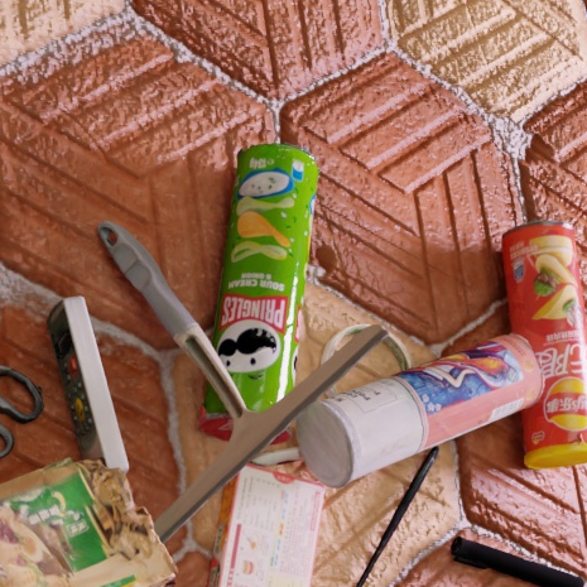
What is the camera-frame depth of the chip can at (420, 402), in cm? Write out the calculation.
Opposite edges: (301, 457), (535, 358)
Physical size across the line of sight ~ 20.9 cm
Size in the image = sqrt((535 - 301)**2 + (457 - 358)**2) = 254 px
Focal length ~ 1160 px
Depth = focal length * physical size / size in the image = 1160 * 20.9 / 254 = 95.4 cm
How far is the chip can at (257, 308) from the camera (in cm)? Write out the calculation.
Opposite edges: (274, 142), (228, 438)
Physical size across the line of sight ~ 23.7 cm
Size in the image = sqrt((274 - 228)**2 + (438 - 142)**2) = 300 px
Depth = focal length * physical size / size in the image = 1160 * 23.7 / 300 = 91.6 cm
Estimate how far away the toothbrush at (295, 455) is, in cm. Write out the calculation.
Opposite edges: (253, 459), (436, 449)
Physical size across the line of sight ~ 15.2 cm
Size in the image = sqrt((436 - 253)**2 + (459 - 449)**2) = 183 px
Depth = focal length * physical size / size in the image = 1160 * 15.2 / 183 = 96.3 cm
